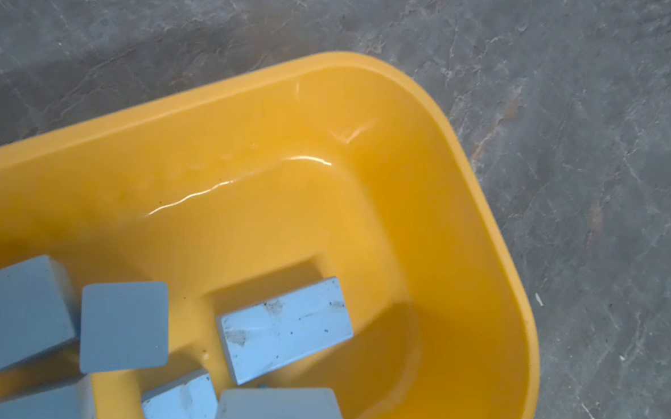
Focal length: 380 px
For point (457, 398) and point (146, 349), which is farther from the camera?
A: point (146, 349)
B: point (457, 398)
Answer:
B: point (457, 398)
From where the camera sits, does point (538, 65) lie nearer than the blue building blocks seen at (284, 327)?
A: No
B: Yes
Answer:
A: No
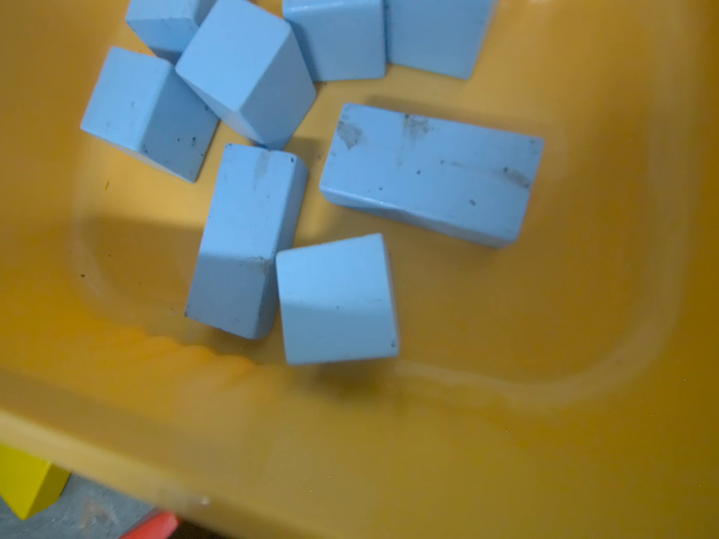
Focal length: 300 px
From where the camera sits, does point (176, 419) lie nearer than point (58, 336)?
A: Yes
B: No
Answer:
A: Yes
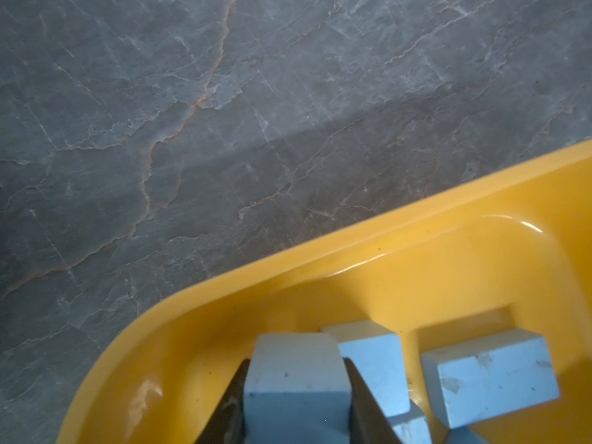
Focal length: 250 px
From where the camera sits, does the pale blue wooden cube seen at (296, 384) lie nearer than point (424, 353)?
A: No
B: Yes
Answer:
B: Yes
